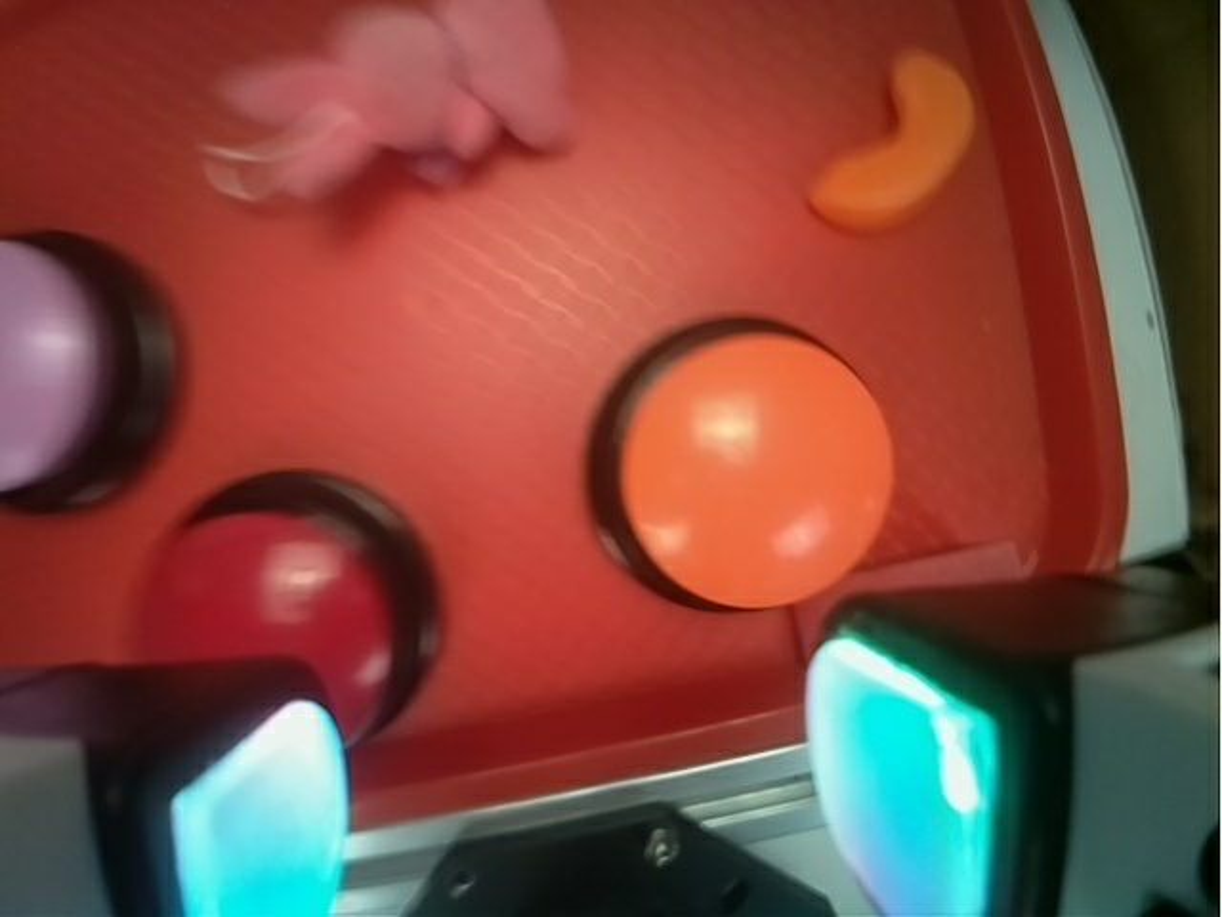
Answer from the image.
Prompt: Camera-to-button at 739,457 range?
Response: 166 millimeters

Prompt: Measure the width of the button at 739,457 from the image.
Response: 82 millimeters

